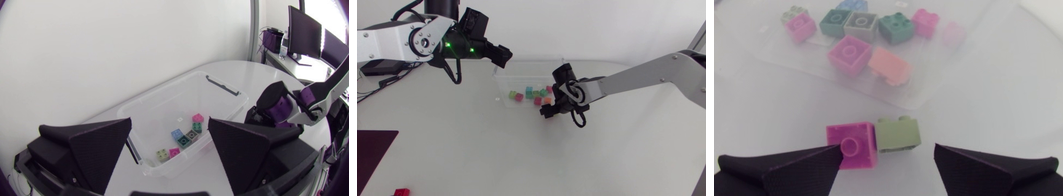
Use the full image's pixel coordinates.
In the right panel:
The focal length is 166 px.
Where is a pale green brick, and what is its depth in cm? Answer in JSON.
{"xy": [897, 135], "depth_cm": 9.9}
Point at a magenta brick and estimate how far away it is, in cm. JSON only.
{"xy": [852, 144], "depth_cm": 10.3}
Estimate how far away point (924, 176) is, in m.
0.132
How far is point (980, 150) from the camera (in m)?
0.144
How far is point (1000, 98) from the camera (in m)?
0.170
